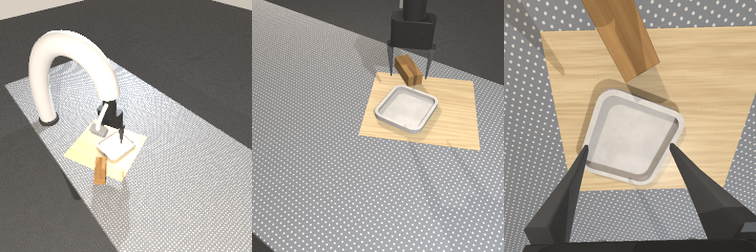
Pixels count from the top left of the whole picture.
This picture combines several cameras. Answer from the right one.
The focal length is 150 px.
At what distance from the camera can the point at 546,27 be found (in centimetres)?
16.0

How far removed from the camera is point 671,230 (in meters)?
0.320

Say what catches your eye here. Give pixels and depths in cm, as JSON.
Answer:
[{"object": "block", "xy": [623, 35], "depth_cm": 14.1}, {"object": "tray", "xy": [630, 136], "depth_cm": 21.9}]

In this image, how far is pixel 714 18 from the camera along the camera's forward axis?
0.173 m

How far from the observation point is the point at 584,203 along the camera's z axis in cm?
27.2

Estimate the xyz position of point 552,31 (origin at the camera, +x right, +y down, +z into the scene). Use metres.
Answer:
(-0.087, -0.106, 0.161)

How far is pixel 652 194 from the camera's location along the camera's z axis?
0.274 metres

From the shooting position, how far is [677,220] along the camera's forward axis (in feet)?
1.012

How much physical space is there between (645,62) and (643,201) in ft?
0.794

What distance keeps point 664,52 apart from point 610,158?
6.45 inches

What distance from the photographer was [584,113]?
0.202 metres

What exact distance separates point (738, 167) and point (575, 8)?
0.325 m

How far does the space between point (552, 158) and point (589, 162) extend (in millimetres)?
60

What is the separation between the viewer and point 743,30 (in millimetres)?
180

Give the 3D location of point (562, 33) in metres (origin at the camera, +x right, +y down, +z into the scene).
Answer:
(-0.076, -0.104, 0.163)

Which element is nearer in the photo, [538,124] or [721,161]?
[538,124]

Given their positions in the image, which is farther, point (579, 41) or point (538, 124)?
point (538, 124)
